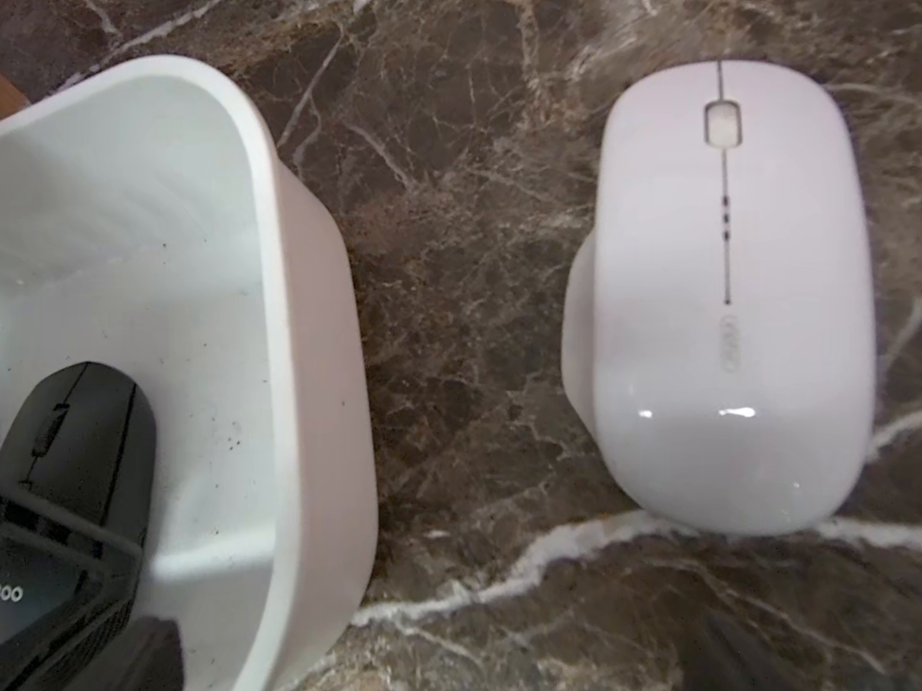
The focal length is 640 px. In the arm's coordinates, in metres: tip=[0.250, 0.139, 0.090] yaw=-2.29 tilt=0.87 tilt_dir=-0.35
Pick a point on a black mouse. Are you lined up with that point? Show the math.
Black mouse: at (84, 447)
Where the gripper would land, going straight down: (543, 600)
Error right in the image ≈ -0.143 m
Error up in the image ≈ 0.038 m
Image right, in the arm's axes = (cos(yaw), sin(yaw)) = (cos(-2.29), sin(-2.29)) = (-0.659, -0.752)
Image up, in the arm's axes = (-sin(yaw), cos(yaw)) = (0.752, -0.659)
Move = error right × image right + error up × image up = -0.143 × (-0.659, -0.752) + 0.038 × (0.752, -0.659) = (0.123, 0.082) m
Goal = tip + move = (0.250, 0.139) + (0.123, 0.082) = (0.373, 0.221) m
Distance to move = √(0.123² + 0.082²) = 0.148 m
Lined up (within 0.02 m)? 0.148 ≥ 0.02, so no
